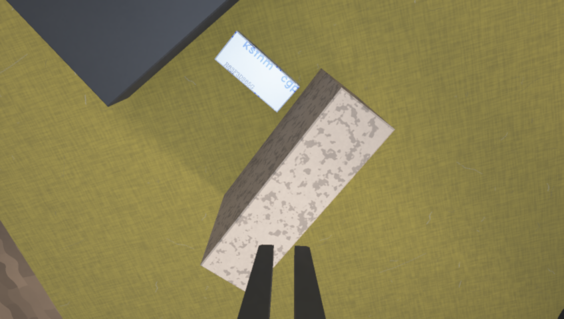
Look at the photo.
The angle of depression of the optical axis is 70°.
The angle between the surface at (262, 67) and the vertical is 90°.
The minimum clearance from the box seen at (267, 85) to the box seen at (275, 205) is 6 millimetres.
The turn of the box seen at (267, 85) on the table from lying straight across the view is 41°.
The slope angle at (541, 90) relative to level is 0°.
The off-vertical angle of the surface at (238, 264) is 90°.
